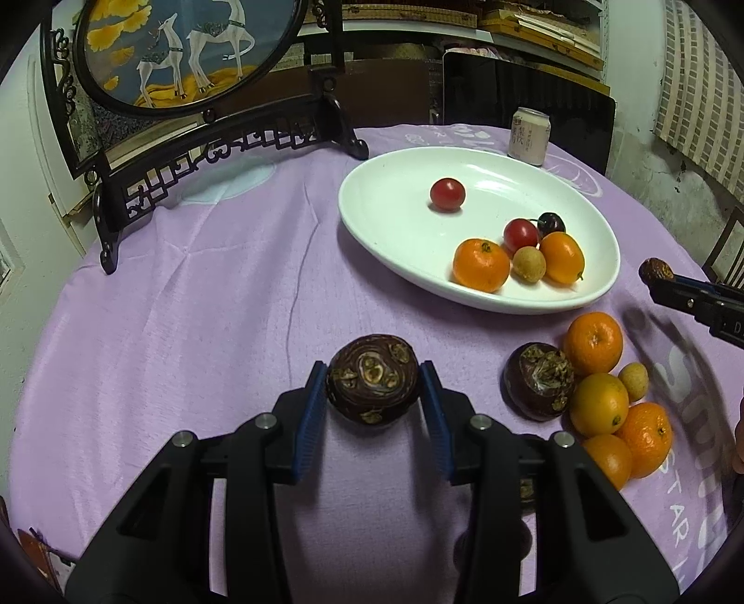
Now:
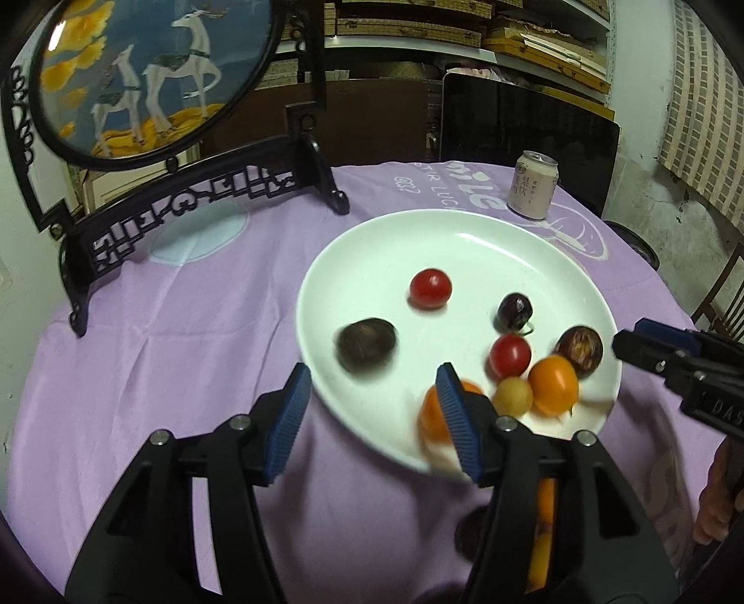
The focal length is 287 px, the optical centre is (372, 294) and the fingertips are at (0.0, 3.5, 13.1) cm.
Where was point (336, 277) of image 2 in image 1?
[366, 189]
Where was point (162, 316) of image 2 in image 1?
[200, 238]
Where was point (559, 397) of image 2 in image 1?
[568, 262]
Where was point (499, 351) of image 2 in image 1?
[511, 229]
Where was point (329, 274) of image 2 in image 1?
[360, 186]
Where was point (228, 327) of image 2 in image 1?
[268, 235]
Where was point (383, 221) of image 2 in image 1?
[402, 153]
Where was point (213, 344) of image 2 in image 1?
[255, 248]
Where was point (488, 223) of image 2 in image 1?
[492, 158]
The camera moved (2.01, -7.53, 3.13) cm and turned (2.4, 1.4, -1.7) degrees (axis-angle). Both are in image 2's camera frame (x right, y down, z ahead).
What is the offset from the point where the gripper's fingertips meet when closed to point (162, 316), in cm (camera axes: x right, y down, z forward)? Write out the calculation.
Match in image 1: (200, 238)
Lens distortion: too large to triangulate
Estimated depth ≈ 22.3 cm
Right of the camera ≈ -20.4 cm
Down from the camera ≈ 2.1 cm
Offset = (right, down, depth) - fingertips = (-20.4, 2.1, 22.3) - (0.0, 3.5, 13.1) = (-20.4, -1.4, 9.2) cm
If I closed now, would that point be between the fingertips? no
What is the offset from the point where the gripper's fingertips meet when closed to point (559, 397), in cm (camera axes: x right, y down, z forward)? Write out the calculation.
Match in image 1: (568, 262)
Lens distortion: too large to triangulate
Estimated depth ≈ 13.8 cm
Right of the camera ≈ 11.3 cm
Down from the camera ≈ 6.2 cm
Offset = (right, down, depth) - fingertips = (11.3, 6.2, 13.8) - (0.0, 3.5, 13.1) = (11.3, 2.7, 0.7) cm
If I closed now, would that point be between the fingertips? no
